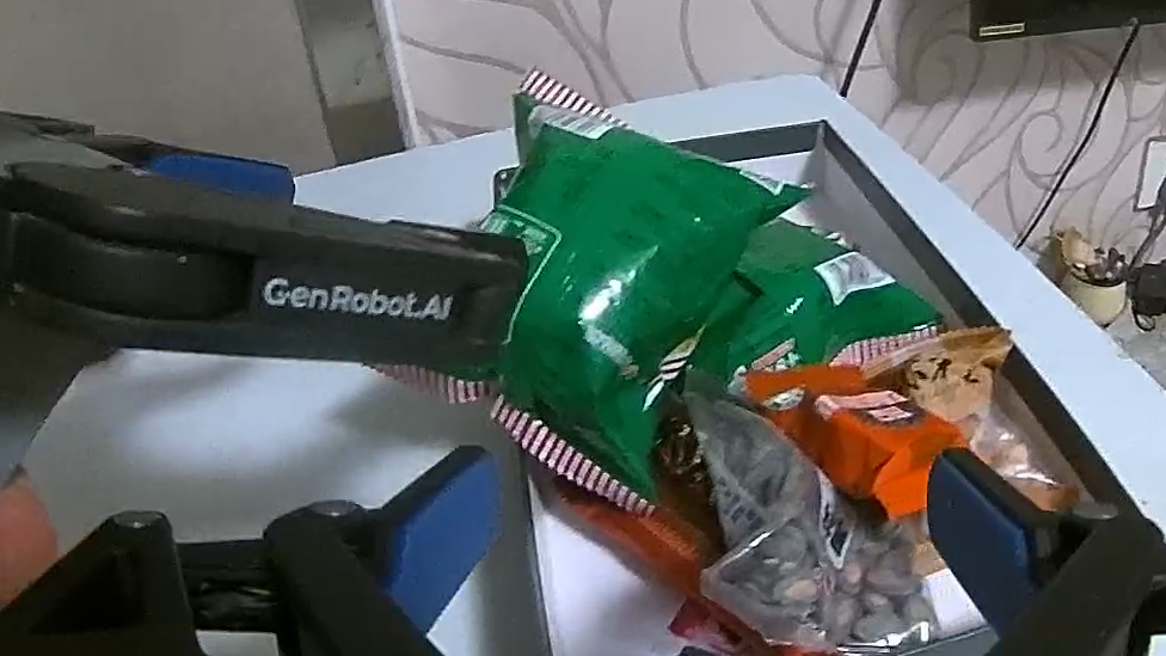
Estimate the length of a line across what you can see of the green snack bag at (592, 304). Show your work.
Physical size ≈ 9.8 cm
Opposite edges: (542, 423), (661, 142)
Size in the image = sqrt((661 - 542)^2 + (423 - 142)^2) = 305 px
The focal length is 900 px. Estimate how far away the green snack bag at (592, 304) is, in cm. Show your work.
Depth = focal length * physical size / size in the image = 900 * 9.8 / 305 = 28.9 cm
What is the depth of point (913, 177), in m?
0.492
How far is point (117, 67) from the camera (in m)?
0.542
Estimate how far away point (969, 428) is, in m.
0.276
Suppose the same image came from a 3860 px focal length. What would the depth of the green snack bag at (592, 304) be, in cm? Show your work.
Depth = focal length * physical size / size in the image = 3860 * 9.8 / 305 = 124.0 cm
